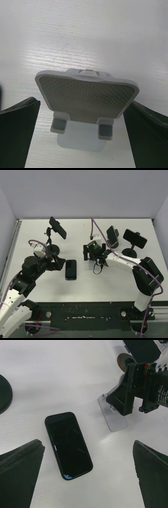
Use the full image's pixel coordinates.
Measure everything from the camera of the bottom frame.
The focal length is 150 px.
Input: narrower than 4 centimetres, the phone @ [68, 445]?
Output: no
Input: Camera distance of the phone @ [68, 445]? Measure in cm. Spell it out.
Output: thirty-five centimetres
Input: length the phone @ [68, 445] please
Measure in cm. Spell it out.
Output: fifteen centimetres
